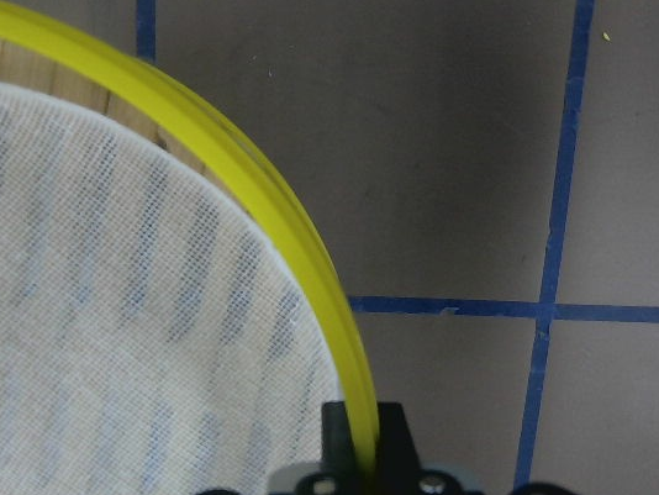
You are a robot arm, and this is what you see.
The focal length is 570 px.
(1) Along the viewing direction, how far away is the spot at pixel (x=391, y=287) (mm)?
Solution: ~339 millimetres
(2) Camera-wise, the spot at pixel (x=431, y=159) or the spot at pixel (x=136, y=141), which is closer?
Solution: the spot at pixel (x=136, y=141)
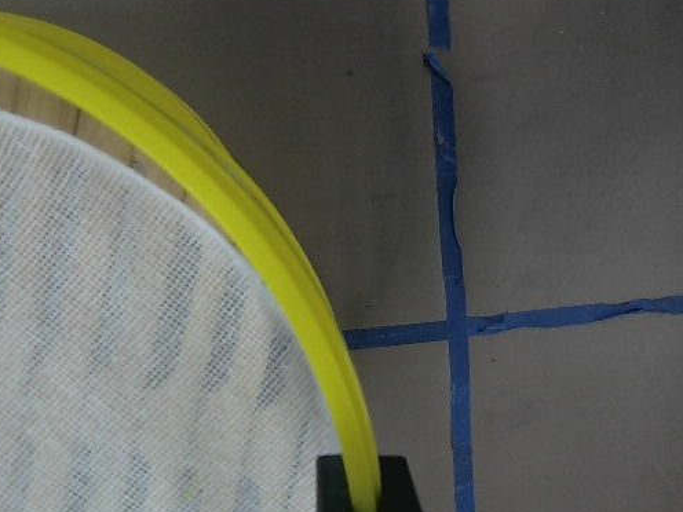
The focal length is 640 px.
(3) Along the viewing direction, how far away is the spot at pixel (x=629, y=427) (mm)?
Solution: ~336 millimetres
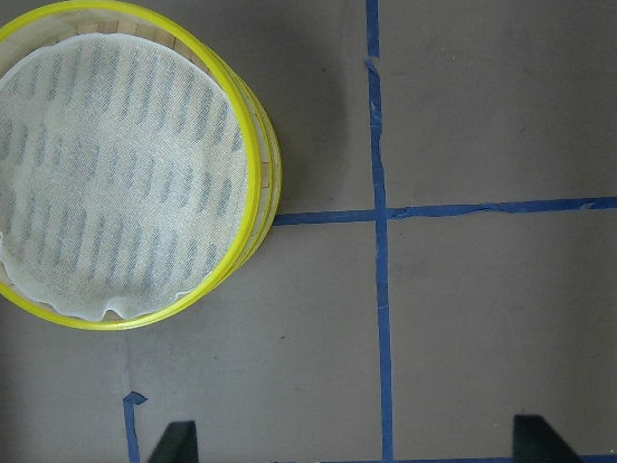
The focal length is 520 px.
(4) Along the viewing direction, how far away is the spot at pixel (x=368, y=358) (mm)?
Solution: ~474 millimetres
